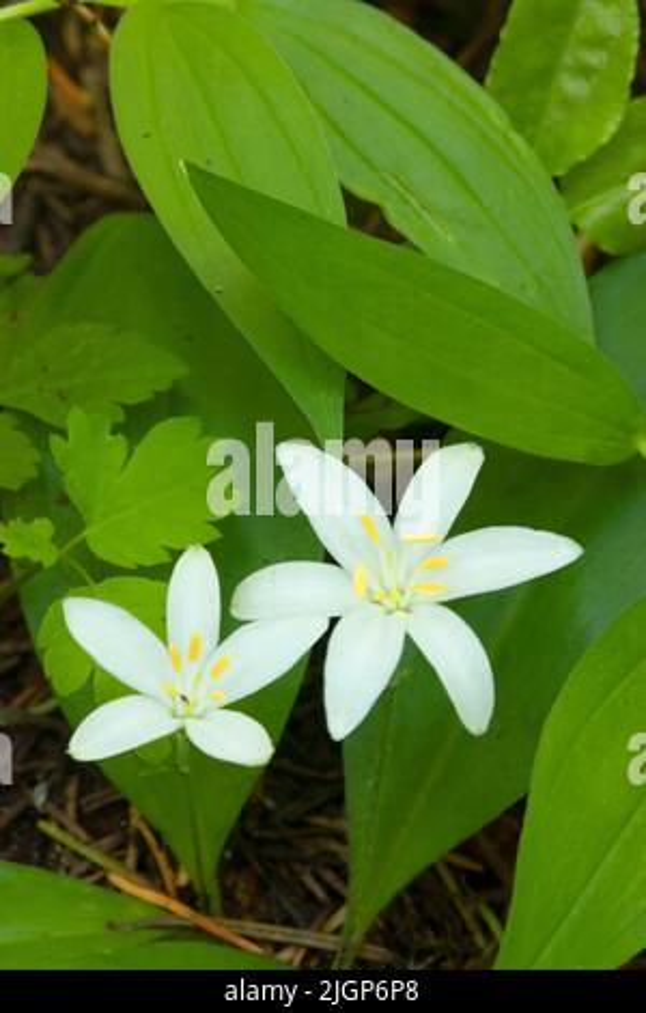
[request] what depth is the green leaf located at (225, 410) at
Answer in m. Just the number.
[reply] 0.273
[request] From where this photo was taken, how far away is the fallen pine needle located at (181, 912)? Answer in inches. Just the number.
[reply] 10.6
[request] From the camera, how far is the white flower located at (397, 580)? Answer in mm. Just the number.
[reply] 240
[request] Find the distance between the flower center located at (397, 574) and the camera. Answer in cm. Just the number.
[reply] 24.0
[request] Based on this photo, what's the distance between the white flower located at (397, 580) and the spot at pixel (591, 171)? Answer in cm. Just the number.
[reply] 8.5
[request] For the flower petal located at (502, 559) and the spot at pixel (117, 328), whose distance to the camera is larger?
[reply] spot at pixel (117, 328)
